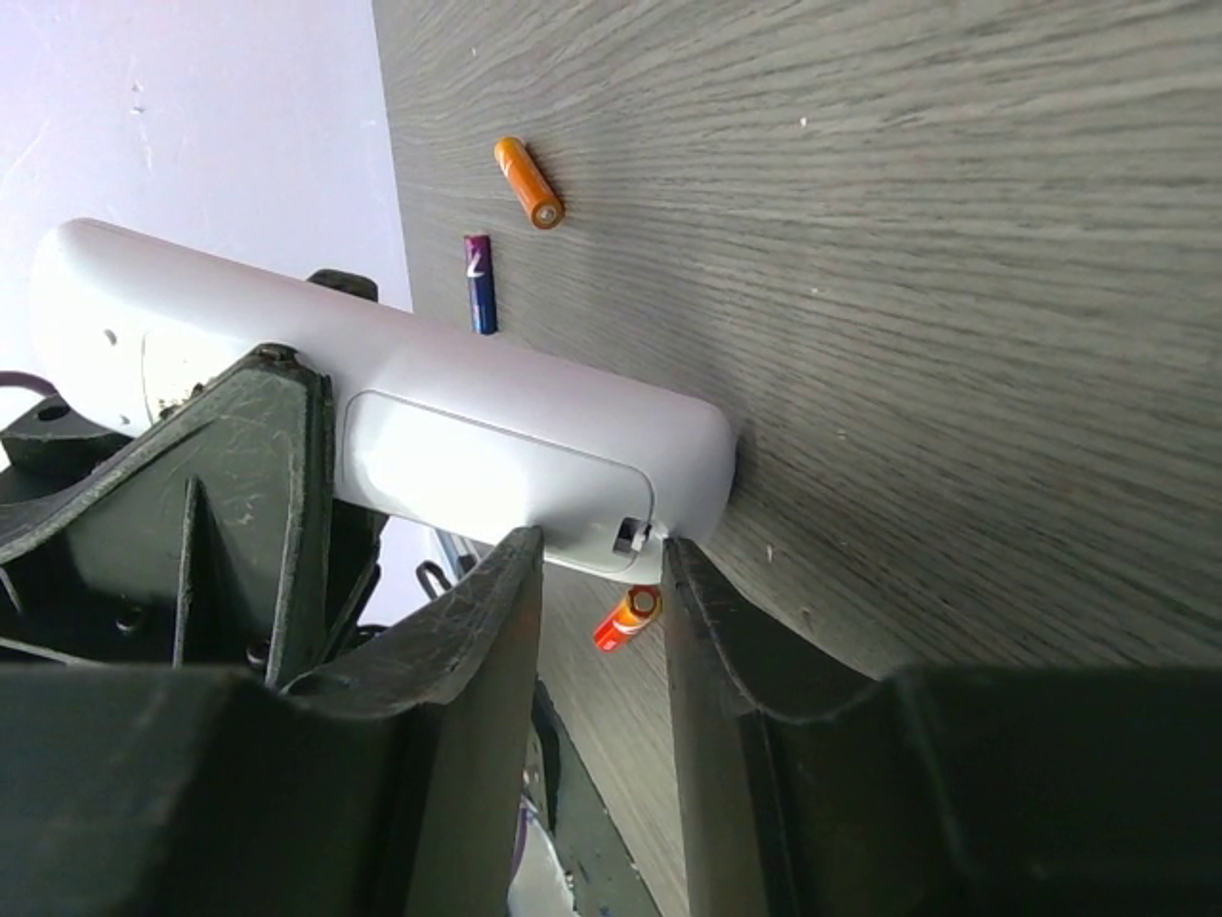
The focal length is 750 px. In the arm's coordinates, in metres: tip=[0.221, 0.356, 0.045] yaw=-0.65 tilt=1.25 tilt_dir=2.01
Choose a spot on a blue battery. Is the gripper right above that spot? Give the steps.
Blue battery: at (482, 291)
Where the gripper would land: (599, 548)
Gap right in the picture ≈ -0.195 m
Gap up in the picture ≈ 0.012 m
Picture right, in the arm's axes = (cos(yaw), sin(yaw)) = (cos(-0.65), sin(-0.65)) = (0.796, -0.605)
Picture up, in the arm's axes = (-sin(yaw), cos(yaw)) = (0.605, 0.796)
Move = gap right × picture right + gap up × picture up = -0.195 × (0.796, -0.605) + 0.012 × (0.605, 0.796) = (-0.148, 0.128) m
Goal = tip + move = (0.221, 0.356) + (-0.148, 0.128) = (0.073, 0.484) m
Length of the move = √((-0.148)² + 0.128²) = 0.196 m
Lined up (within 0.02 m)? 0.196 ≥ 0.02, so no
